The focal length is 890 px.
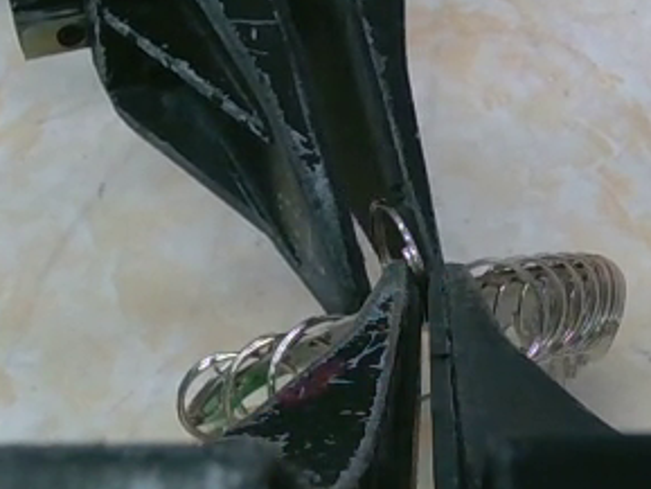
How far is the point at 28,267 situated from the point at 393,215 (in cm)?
18.2

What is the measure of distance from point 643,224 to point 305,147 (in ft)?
0.610

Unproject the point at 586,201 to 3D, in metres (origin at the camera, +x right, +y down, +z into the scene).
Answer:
(0.093, -0.015, 0.305)

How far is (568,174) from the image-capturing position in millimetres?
312

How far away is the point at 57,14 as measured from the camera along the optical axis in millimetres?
191

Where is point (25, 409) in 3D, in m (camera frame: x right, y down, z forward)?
(-0.086, 0.047, 0.277)

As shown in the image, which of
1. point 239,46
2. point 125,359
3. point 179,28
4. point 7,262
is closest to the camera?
point 239,46

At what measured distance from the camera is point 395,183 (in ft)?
0.515

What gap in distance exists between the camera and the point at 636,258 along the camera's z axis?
0.956 ft

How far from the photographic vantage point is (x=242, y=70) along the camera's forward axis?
0.491 feet

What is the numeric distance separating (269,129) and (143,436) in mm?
141

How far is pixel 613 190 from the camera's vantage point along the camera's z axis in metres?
0.307

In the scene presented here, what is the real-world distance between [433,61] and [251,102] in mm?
196

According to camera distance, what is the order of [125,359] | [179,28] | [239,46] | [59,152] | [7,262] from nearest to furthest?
[239,46]
[179,28]
[125,359]
[7,262]
[59,152]

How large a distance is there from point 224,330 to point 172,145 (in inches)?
4.28

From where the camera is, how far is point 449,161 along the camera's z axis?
31.8cm

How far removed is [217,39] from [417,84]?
7.09 inches

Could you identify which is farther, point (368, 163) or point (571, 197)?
point (571, 197)

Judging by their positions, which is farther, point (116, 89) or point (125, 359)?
point (125, 359)

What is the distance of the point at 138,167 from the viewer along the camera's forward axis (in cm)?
32.5

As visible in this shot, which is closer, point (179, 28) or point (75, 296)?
point (179, 28)

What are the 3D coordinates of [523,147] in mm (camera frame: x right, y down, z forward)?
(73, -36, 320)

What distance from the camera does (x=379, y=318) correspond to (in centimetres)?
11.5
